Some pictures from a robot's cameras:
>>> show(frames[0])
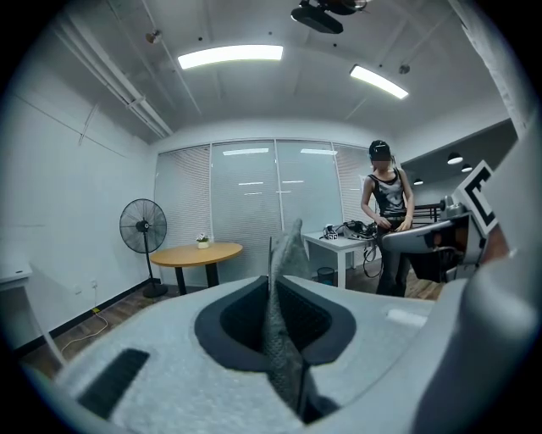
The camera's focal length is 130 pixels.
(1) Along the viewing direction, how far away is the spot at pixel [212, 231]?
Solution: 1.86 m
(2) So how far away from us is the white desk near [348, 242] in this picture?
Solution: 1.12 m
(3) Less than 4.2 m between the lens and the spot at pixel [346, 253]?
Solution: yes
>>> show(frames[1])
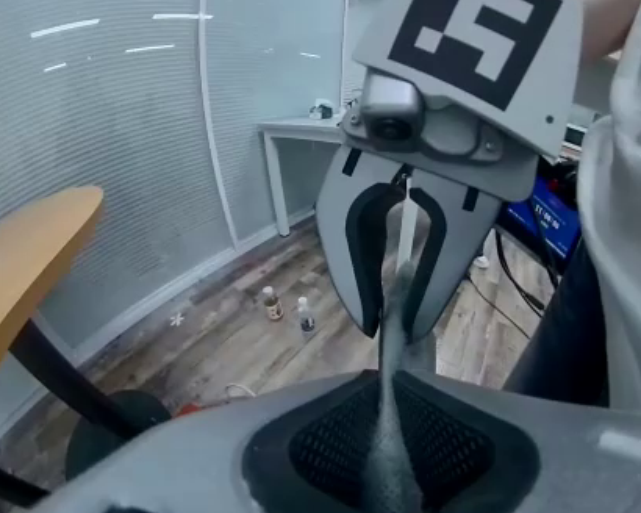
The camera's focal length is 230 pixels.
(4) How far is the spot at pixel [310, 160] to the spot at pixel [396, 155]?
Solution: 1.76 m
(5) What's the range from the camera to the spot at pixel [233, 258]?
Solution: 1.53 m
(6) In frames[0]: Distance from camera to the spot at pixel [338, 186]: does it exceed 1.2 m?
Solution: yes
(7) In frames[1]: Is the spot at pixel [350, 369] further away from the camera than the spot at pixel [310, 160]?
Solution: no
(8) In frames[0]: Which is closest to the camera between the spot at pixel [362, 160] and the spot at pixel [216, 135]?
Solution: the spot at pixel [216, 135]
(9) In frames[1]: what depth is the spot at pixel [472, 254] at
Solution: 0.10 m
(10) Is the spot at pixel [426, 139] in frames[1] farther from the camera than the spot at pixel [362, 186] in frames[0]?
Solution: no
